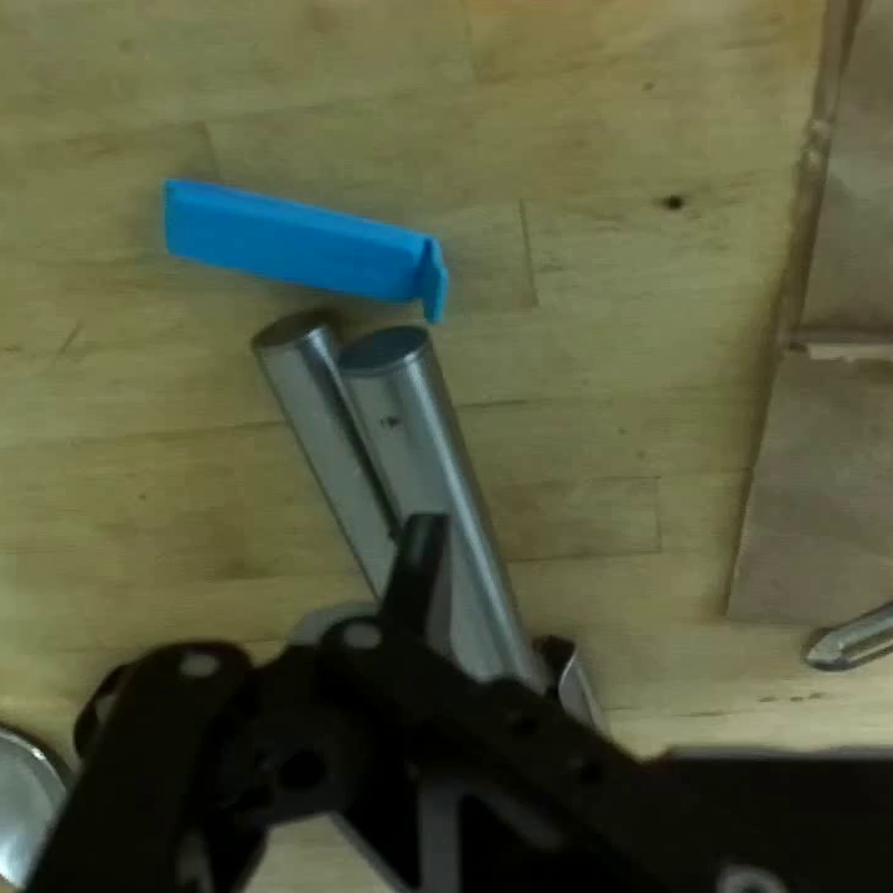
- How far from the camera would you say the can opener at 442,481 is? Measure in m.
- Approximately 0.18 metres
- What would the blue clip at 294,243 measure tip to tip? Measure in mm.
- Approximately 60 millimetres
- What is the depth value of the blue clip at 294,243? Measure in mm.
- Approximately 184 millimetres
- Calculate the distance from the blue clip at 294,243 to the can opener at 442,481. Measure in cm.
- Approximately 6 centimetres
